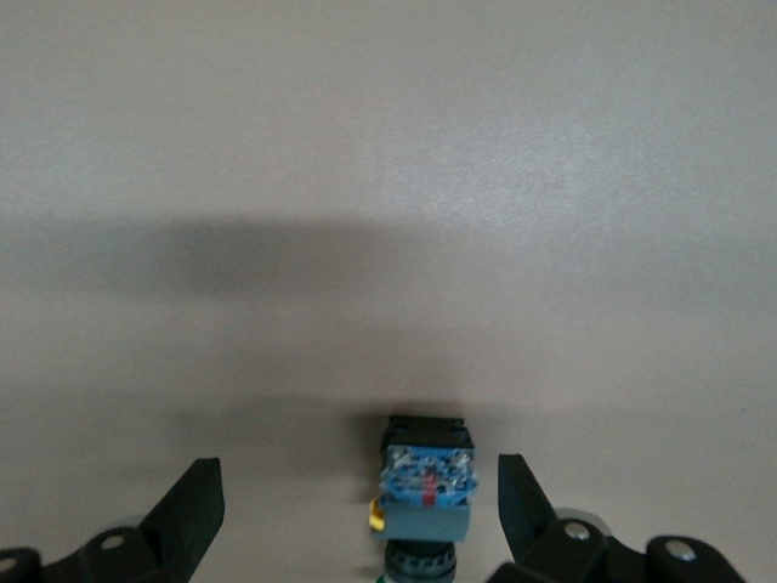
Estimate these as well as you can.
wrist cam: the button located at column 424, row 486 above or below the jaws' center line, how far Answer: In the tool frame, the up-or-down offset from the tool line to the button located at column 424, row 486 is 1.3 cm down.
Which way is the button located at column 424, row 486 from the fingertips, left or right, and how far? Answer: Laterally, the button located at column 424, row 486 lies away from the gripper tips by 2.3 cm to the right.
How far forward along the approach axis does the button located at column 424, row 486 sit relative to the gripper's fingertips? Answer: The fingertips would draw level with the button located at column 424, row 486 after a forward move of 0.9 cm.
